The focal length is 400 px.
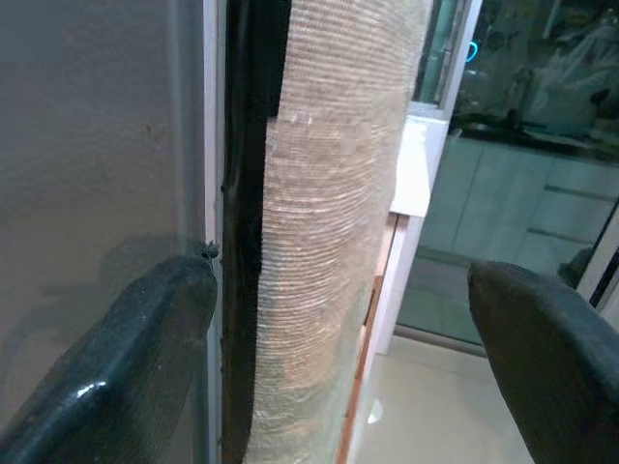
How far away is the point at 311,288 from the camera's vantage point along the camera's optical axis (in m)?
0.110

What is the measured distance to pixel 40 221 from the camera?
4.12 inches

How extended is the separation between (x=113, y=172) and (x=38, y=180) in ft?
0.064

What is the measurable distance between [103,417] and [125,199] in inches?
2.32

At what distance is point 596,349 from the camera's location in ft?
0.199

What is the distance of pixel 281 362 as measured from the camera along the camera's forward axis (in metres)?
0.118

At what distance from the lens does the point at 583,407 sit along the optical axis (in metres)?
0.061

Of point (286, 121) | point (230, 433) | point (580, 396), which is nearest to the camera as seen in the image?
point (580, 396)

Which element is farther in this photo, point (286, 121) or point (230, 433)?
point (230, 433)

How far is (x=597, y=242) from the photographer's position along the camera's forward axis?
3.727 ft

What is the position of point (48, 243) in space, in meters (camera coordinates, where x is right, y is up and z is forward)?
(-0.073, -0.003, 0.108)

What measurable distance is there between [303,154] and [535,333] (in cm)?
5.9

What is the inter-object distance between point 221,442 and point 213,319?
0.055m

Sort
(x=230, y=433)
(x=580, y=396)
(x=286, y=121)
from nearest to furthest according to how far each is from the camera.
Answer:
(x=580, y=396), (x=286, y=121), (x=230, y=433)

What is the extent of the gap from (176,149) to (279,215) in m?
0.028

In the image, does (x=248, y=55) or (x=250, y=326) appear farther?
(x=250, y=326)

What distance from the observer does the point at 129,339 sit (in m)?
0.062

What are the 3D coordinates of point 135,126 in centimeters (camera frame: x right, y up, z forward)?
(-4.1, 2.5, 9.1)

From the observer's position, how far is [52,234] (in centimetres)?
10.7

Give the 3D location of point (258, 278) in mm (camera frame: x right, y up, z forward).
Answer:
(-14, -12, 104)

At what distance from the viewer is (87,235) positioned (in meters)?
0.108

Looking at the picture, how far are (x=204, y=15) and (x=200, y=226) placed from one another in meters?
0.047

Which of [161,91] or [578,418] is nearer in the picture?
[578,418]
